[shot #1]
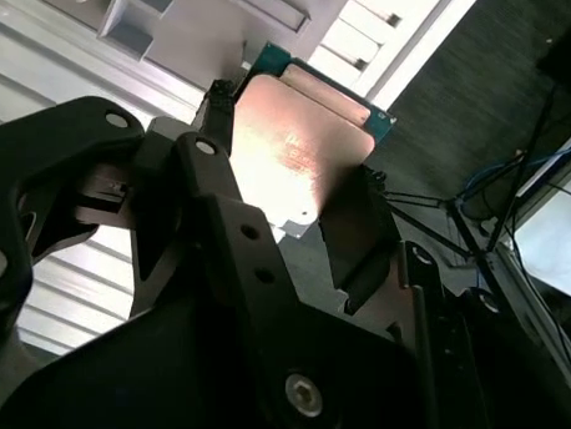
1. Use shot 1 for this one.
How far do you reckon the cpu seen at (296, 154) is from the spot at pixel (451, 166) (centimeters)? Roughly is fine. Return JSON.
{"result_cm": 135}
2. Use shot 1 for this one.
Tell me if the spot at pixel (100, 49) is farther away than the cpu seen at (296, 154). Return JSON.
{"result": true}
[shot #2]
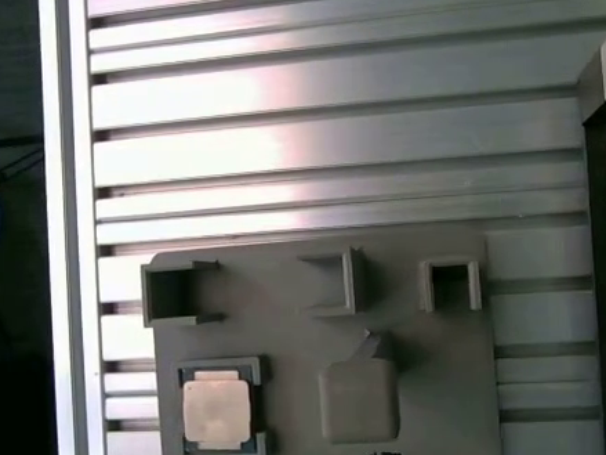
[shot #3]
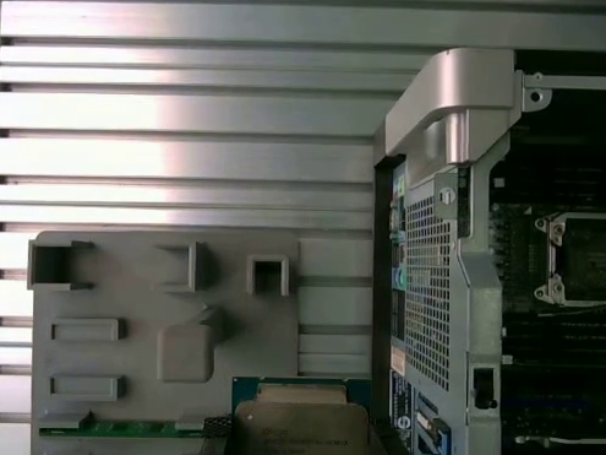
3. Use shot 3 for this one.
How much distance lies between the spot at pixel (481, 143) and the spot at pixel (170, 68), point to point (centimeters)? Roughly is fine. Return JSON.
{"result_cm": 27}
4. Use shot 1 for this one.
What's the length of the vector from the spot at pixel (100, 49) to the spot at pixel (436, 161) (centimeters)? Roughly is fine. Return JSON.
{"result_cm": 118}
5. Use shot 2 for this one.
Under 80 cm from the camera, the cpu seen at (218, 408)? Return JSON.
{"result": true}
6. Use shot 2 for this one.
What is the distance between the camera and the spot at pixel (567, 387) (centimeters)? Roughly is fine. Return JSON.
{"result_cm": 32}
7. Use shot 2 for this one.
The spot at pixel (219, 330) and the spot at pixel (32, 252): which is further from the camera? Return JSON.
{"result": "spot at pixel (32, 252)"}
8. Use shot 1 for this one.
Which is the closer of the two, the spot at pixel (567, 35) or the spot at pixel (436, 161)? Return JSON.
{"result": "spot at pixel (567, 35)"}
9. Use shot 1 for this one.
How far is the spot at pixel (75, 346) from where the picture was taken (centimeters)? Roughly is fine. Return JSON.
{"result_cm": 56}
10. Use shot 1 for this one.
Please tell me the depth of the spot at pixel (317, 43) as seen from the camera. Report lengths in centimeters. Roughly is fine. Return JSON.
{"result_cm": 36}
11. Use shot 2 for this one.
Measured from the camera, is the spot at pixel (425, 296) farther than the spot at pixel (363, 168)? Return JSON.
{"result": false}
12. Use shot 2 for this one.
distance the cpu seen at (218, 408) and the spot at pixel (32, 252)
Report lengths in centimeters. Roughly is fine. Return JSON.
{"result_cm": 117}
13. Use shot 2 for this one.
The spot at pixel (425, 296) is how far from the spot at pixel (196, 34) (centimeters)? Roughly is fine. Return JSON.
{"result_cm": 24}
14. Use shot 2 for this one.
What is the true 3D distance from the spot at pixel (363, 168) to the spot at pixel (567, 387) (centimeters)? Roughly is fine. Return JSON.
{"result_cm": 19}
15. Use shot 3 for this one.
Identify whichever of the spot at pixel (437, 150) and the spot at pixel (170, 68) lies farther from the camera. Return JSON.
{"result": "spot at pixel (170, 68)"}
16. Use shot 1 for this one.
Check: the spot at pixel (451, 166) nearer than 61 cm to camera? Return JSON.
{"result": false}
